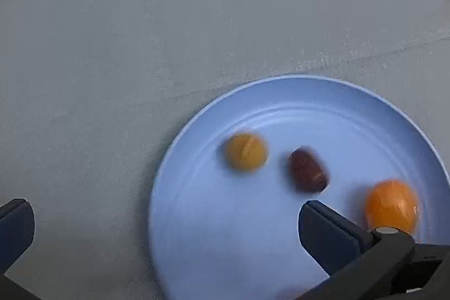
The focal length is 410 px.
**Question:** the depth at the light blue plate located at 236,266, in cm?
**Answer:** 22.6 cm

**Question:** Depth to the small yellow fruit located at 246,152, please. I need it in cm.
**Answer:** 25.2 cm

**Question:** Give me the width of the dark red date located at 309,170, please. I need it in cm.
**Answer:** 2.4 cm

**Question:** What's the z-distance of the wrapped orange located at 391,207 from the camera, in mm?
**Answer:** 213 mm

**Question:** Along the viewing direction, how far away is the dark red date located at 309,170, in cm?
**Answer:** 24.3 cm

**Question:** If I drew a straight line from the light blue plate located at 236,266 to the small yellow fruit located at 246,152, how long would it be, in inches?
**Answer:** 2.8 in

